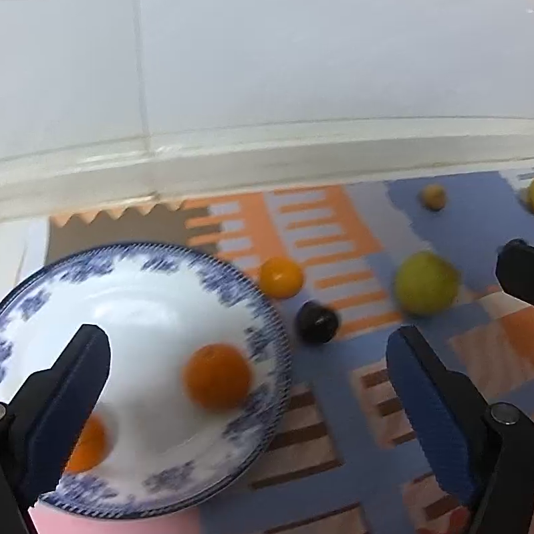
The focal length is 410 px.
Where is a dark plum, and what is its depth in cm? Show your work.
Location: (317, 322)
Edges: (309, 345), (323, 303)
Apparent size = √((323 − 309)² + (345 − 303)²) = 44 px
Real size ≈ 3.0 cm
Distance = focal length × real size / apparent size = 410 × 3.0 / 44 = 28.0 cm
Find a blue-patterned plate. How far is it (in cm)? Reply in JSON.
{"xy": [146, 264], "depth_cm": 31.9}
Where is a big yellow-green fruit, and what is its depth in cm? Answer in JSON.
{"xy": [427, 284], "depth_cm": 26.9}
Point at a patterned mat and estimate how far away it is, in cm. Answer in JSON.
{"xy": [320, 469], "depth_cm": 19.9}
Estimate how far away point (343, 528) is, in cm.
16.9
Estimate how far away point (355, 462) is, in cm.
20.2
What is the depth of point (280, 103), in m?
0.41
